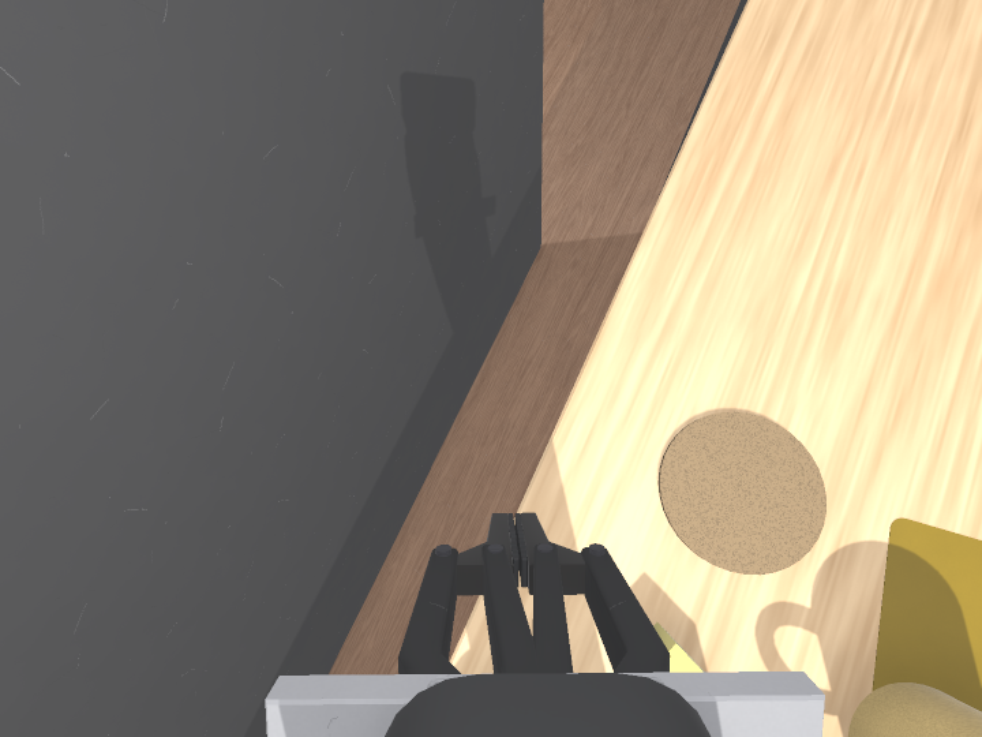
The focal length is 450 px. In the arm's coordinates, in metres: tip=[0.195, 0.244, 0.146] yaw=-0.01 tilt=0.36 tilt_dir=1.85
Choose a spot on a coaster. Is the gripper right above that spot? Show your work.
Coaster: at (742, 493)
Where the gripper would land: (524, 507)
Offset right in the image ~ 0.136 m
Offset up in the image ~ 0.008 m
Image right, in the arm's axes = (cos(yaw), sin(yaw)) = (cos(-0.01), sin(-0.01)) = (1.000, -0.010)
Image up, in the arm's axes = (-sin(yaw), cos(yaw)) = (0.010, 1.000)
Move = offset right * image right + offset up * image up = 0.136 * (1.000, -0.010) + 0.008 * (0.010, 1.000) = (0.136, 0.007) m
New position = tip + move = (0.195, 0.244) + (0.136, 0.007) = (0.331, 0.251) m
Length of the move = sqrt(0.136**2 + 0.007**2) = 0.136 m
Lined up (within 0.02 m)? 0.136 >= 0.02, so no
